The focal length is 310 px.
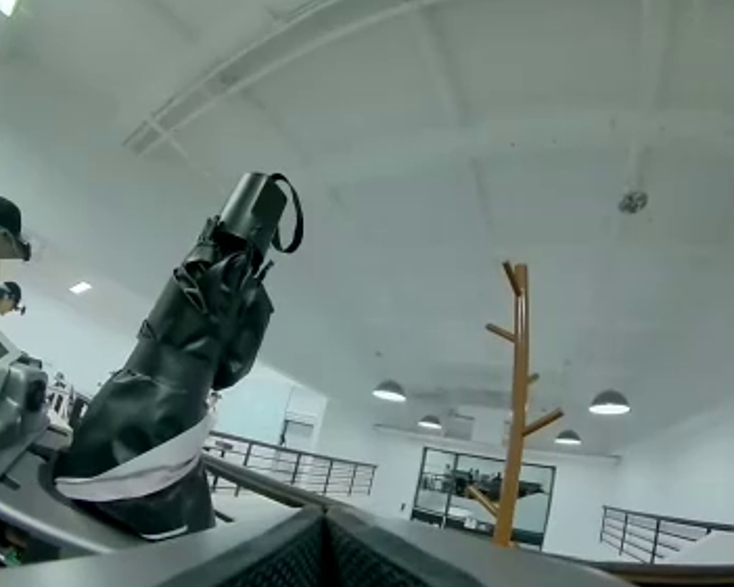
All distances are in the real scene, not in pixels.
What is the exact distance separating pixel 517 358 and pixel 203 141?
10.720 ft

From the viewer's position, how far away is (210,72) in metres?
1.98

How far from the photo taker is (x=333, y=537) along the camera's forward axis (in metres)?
0.09

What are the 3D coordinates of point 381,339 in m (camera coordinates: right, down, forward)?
(0.269, 0.811, 5.588)

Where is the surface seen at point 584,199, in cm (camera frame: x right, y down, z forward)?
(191.8, -87.5, 257.8)

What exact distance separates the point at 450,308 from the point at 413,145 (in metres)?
2.49

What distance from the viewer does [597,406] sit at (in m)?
3.29

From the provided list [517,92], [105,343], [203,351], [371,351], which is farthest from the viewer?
[371,351]

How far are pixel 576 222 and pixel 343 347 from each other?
4220 mm

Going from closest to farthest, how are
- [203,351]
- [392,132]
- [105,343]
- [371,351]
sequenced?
[203,351] → [392,132] → [105,343] → [371,351]

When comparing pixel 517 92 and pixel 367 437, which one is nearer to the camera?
pixel 517 92

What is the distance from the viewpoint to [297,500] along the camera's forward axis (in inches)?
38.64

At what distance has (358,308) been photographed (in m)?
4.92

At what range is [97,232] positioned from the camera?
2963 millimetres

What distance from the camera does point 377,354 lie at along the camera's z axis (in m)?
5.99

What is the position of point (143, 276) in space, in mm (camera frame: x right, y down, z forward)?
(-2875, -308, 3537)

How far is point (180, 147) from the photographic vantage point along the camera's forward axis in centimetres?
273.8

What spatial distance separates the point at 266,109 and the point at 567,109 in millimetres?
2291

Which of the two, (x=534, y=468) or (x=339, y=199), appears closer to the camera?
(x=339, y=199)

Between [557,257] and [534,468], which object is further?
[534,468]

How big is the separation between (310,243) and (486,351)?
3370mm

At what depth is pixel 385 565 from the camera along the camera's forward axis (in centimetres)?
6.4

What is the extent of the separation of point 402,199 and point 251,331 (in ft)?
10.33
